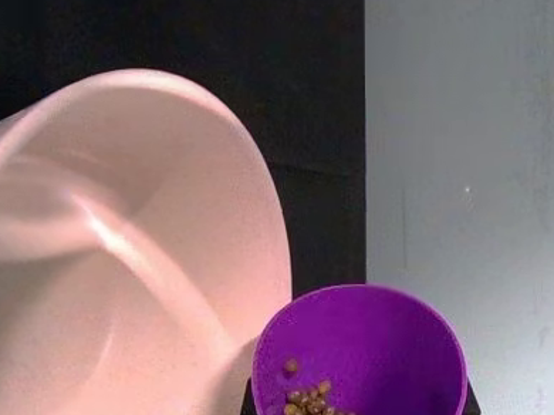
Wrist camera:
Q1. How far into the scene is pixel [139, 10], counting from the camera, in centimetres?
A1. Its depth is about 25.6 centimetres.

Q2. How far is pixel [381, 280] from where the picture was taken, in centimetres?
A2. 80.1 centimetres or so.

Q3. What depth does the camera see pixel [475, 172] at, in centimetres?
A3. Estimated at 73.8 centimetres.

Q4. The cup @ [394, 348] and the bowl @ [23, 333]: how much farther off is the second one, in centimetres?
A4. The bowl @ [23, 333] is farther by 2.6 centimetres.

Q5. the depth at pixel [451, 31], in centimetres?
A5. The depth is 75.6 centimetres.

Q6. please estimate depth for pixel [357, 226]
Measure in centimetres.
A6. Somewhere near 48.0 centimetres.

Q7. Tell me if pixel [134, 0] is beyond 40 centimetres from the camera.
A7. No.

Q8. Length of the straight line joining pixel [134, 0] and the cup @ [394, 348], in centimetres?
A8. About 18.9 centimetres apart.

